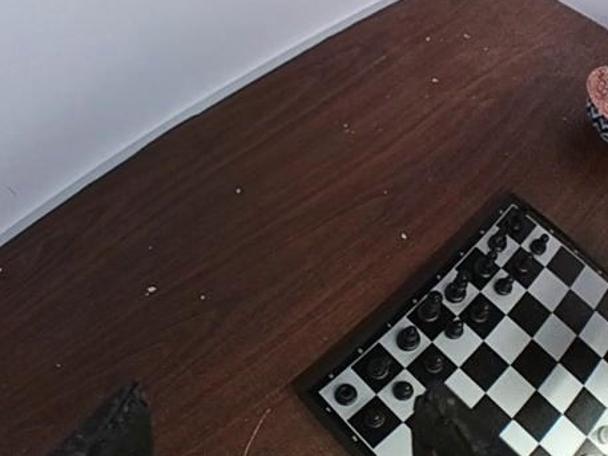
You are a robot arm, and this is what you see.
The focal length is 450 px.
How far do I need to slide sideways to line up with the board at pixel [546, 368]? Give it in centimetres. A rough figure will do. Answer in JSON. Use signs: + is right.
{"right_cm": 22}
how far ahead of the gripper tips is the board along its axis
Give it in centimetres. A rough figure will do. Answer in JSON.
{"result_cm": 15}
